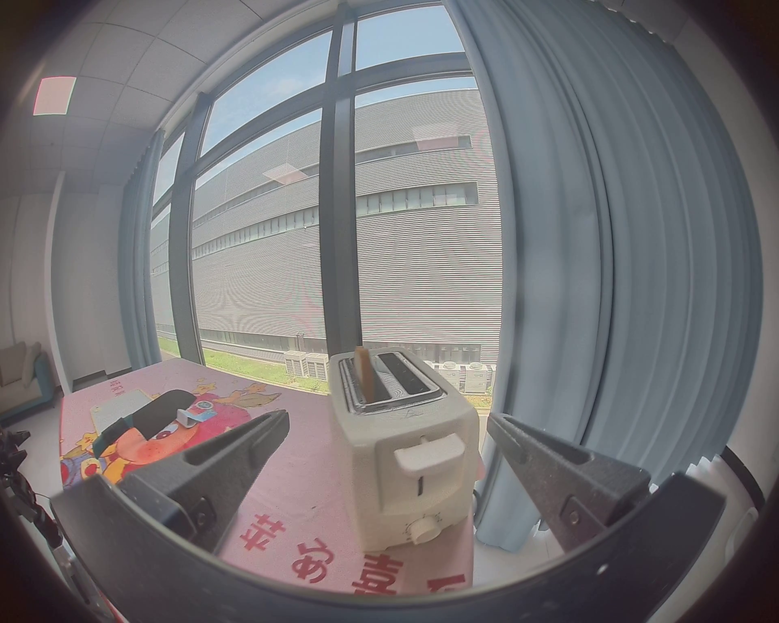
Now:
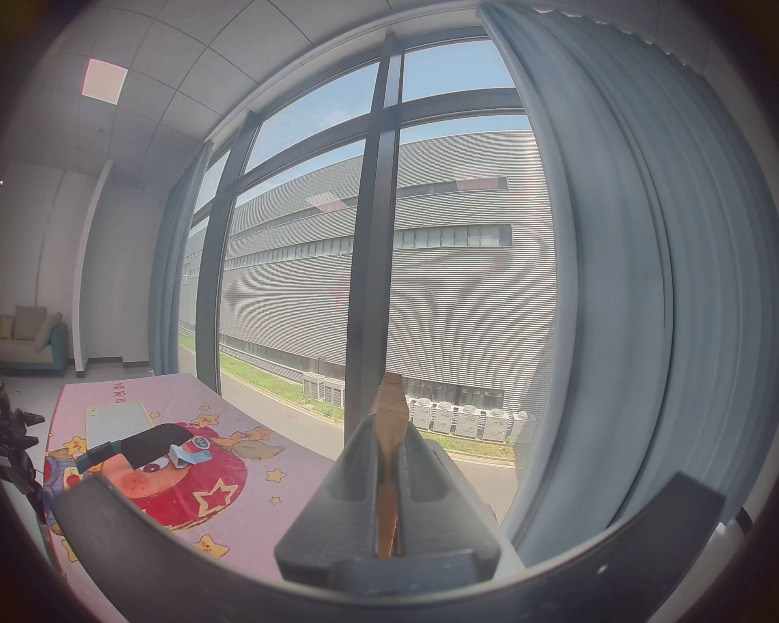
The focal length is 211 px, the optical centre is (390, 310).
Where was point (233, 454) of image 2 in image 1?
[235, 407]
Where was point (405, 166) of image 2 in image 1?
[363, 129]
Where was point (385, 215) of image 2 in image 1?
[346, 182]
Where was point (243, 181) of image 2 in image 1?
[200, 164]
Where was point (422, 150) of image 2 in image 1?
[380, 112]
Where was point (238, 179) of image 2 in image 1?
[195, 162]
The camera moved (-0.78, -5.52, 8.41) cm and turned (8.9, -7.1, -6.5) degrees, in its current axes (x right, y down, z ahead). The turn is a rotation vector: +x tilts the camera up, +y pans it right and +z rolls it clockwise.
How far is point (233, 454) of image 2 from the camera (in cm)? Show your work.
Match in image 1: (235, 407)
Lens distortion: too large to triangulate
Depth by eye ~ 33.3 cm
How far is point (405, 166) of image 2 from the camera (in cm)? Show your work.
Match in image 1: (363, 129)
Lens distortion: too large to triangulate
Depth by eye ~ 67.7 cm
